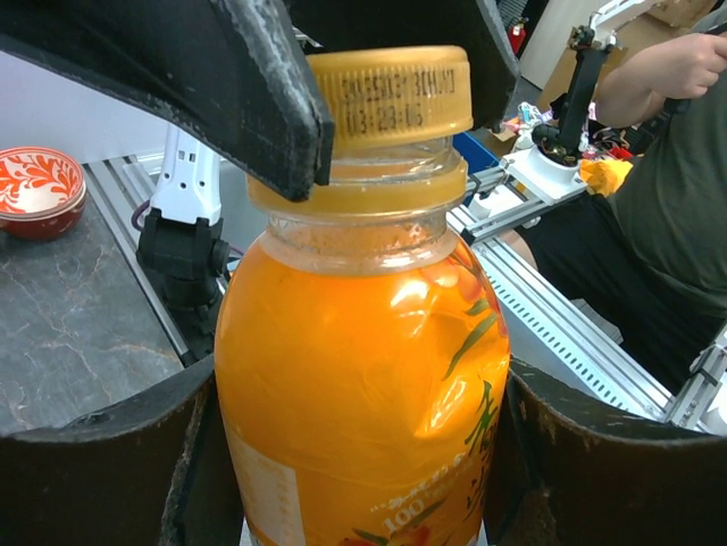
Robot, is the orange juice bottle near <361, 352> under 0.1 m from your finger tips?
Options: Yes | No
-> Yes
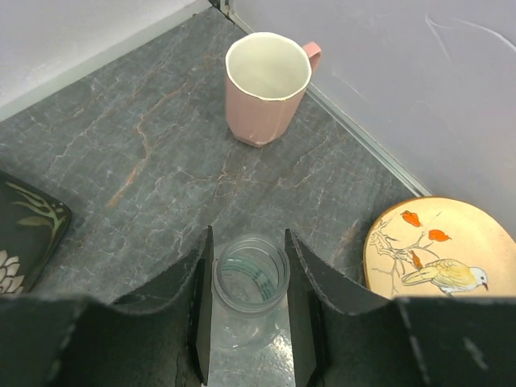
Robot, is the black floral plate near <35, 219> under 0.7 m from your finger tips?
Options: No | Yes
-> Yes
